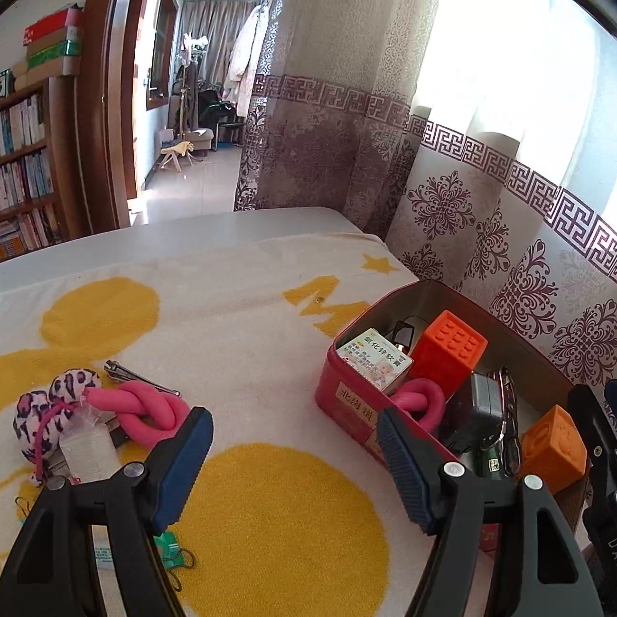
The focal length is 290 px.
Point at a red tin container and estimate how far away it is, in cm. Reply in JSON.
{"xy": [350, 404], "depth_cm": 19.6}
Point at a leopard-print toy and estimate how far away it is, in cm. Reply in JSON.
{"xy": [53, 408], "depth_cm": 15.2}
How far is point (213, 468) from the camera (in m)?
0.182
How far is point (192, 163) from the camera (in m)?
3.000
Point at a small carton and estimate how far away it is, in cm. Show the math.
Position in the image: (378, 359)
Endpoints: (353, 339), (401, 379)
Size in the image = √((401 − 353)² + (379 − 339)²) = 62 px
Actual size ≈ 4.7 cm
Distance from the camera = focal length × actual size ÷ size in the image = 290 × 4.7 ÷ 62 = 22.0 cm
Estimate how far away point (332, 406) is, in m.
0.213
